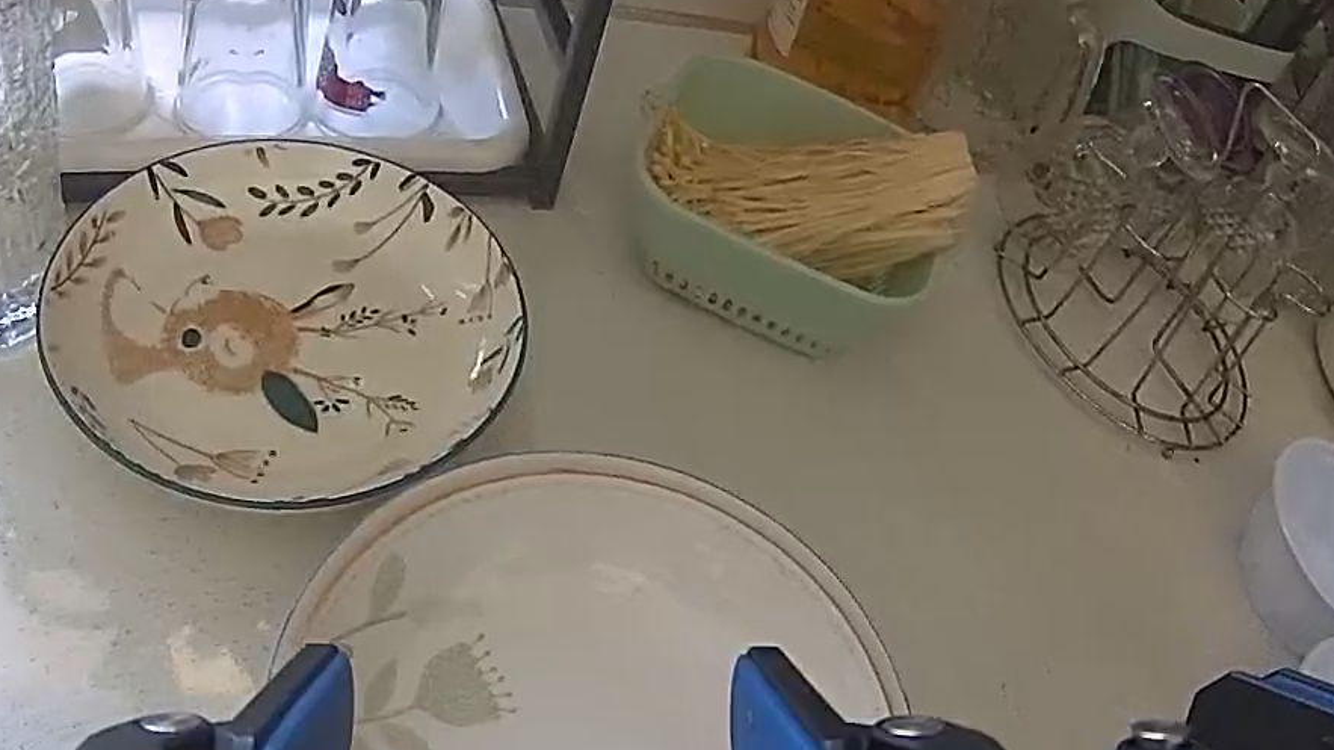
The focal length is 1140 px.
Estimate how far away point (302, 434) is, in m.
0.40
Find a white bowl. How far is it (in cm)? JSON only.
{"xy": [1315, 513], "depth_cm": 48.8}
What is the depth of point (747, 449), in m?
0.45
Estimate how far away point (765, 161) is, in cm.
46.9
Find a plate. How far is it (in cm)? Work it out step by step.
Pixel: (265, 322)
Endpoints: (40, 324), (526, 324)
Apparent size = 526 - 40 = 486 px
Actual size ≈ 18.0 cm
Depth = focal length · actual size / apparent size = 1140 · 18.0 / 486 = 42.2 cm
